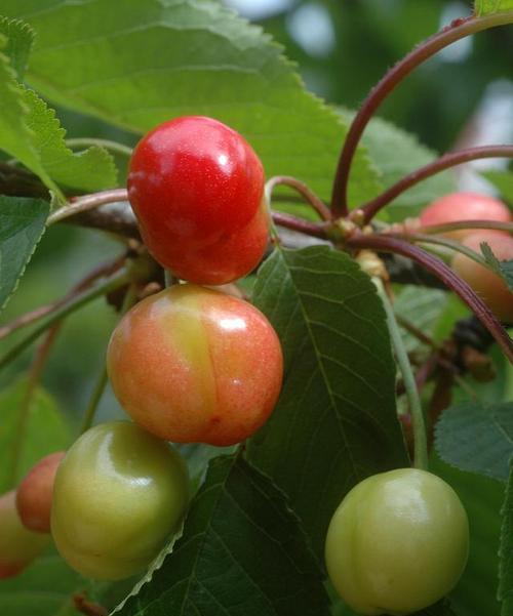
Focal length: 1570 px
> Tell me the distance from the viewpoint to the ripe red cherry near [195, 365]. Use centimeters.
It's roughly 19.0 centimeters from the lens.
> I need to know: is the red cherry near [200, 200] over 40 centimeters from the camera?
no
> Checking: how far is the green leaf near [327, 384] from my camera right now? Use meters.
0.217 meters.
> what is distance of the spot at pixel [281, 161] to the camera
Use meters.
0.274 meters or so.
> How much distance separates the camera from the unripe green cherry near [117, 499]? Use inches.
7.6 inches.
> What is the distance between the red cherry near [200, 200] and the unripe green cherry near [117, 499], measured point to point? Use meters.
About 0.038 meters.
